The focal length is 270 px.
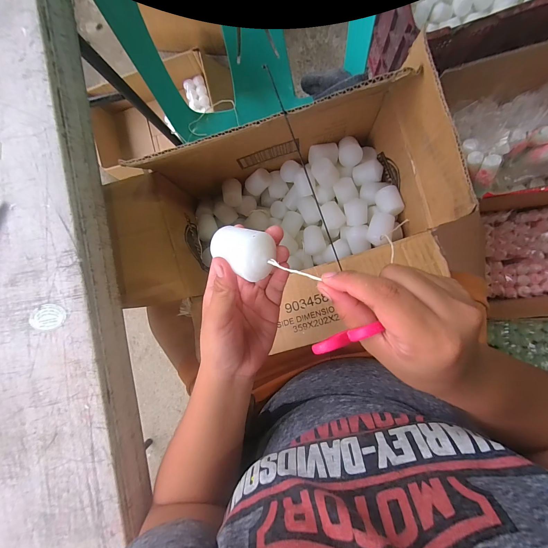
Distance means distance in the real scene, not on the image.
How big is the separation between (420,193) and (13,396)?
1.728 ft

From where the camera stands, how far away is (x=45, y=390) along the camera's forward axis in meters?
0.276

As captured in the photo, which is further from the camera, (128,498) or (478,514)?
(128,498)

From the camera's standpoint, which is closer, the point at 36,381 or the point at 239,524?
the point at 239,524

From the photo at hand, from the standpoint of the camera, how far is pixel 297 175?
1.553 ft

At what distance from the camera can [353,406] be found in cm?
29.8

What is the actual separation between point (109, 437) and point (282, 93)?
66.0 cm

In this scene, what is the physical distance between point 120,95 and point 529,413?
83.9 centimetres

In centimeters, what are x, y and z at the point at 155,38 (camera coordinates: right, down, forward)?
(-39.3, -78.2, 88.6)

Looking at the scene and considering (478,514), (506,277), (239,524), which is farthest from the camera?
(506,277)

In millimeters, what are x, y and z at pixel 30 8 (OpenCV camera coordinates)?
(-255, -278, 280)

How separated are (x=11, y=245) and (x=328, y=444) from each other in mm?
379

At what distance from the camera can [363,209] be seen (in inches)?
17.55

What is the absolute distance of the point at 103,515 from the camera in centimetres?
27.2

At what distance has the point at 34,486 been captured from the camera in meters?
0.277

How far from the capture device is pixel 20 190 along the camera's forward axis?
0.919ft

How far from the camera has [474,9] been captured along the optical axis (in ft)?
2.217

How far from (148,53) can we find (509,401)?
658mm

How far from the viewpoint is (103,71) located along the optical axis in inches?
20.54

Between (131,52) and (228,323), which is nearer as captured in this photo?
(228,323)

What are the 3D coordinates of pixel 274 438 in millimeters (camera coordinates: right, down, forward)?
(1, 197, 319)

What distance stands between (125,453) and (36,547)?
0.125 meters

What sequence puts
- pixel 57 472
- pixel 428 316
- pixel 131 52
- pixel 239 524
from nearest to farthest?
pixel 428 316 → pixel 239 524 → pixel 57 472 → pixel 131 52
